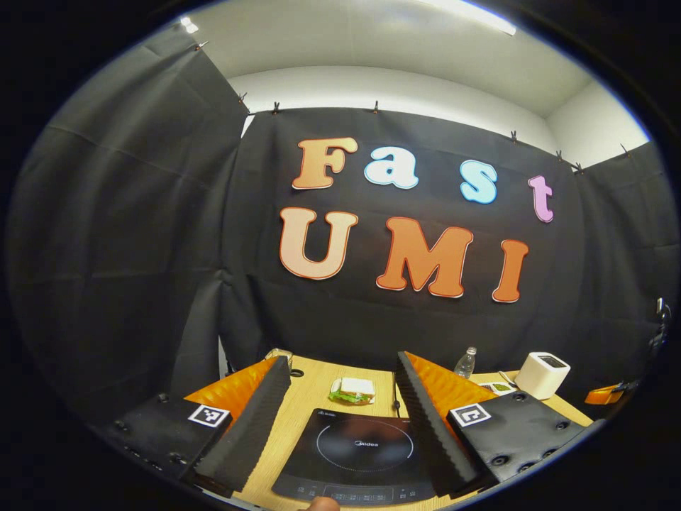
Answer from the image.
**which is nearer, the pale wooden table at (311, 387) or the point at (250, 392)**
The point at (250, 392)

**which is nearer, the point at (305, 91) or the point at (360, 213)**
The point at (360, 213)

**What depth would a depth sensor at the camera report for the point at (227, 182), in meters?**
0.952 meters

**depth of the point at (313, 148)
Use meters.**
0.911 meters

**Estimate the distance that separates the pale wooden table at (311, 387) and the point at (305, 91). Use meters.**
1.680 meters

**Between the point at (313, 148) and the point at (291, 249), how far is it, in meters?**
0.524 meters

**How much distance lies between the point at (360, 213) and the point at (227, 182), point to point, in meters?**
0.668 meters

**For this image, determine the depth of the point at (291, 249). Use meters.**
0.872 meters

